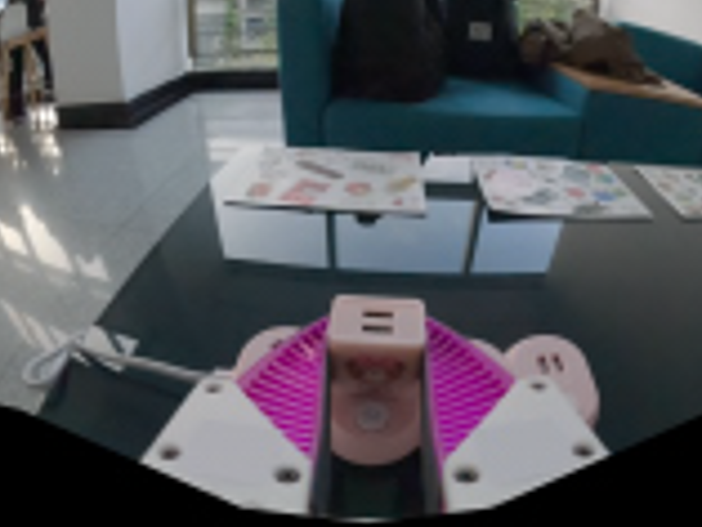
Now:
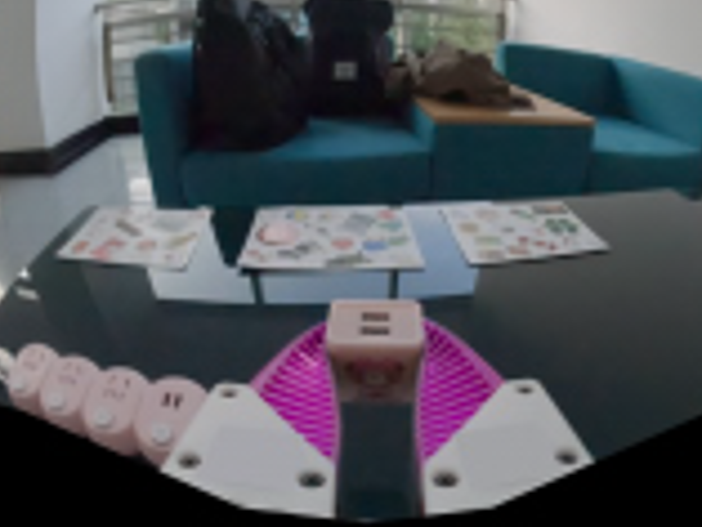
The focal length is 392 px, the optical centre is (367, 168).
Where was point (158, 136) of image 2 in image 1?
[299, 82]
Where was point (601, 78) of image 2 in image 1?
[700, 66]
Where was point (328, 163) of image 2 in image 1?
[489, 119]
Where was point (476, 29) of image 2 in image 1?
[570, 6]
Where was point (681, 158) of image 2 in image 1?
out of view
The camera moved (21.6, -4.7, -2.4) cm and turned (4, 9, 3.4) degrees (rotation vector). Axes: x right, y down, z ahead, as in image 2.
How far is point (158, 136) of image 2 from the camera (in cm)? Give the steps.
In image 1: (299, 82)
Lens distortion: too large to triangulate
Depth ≈ 84.2 cm
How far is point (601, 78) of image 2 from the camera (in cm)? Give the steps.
In image 1: (700, 66)
Lens distortion: too large to triangulate
Depth ≈ 150.9 cm
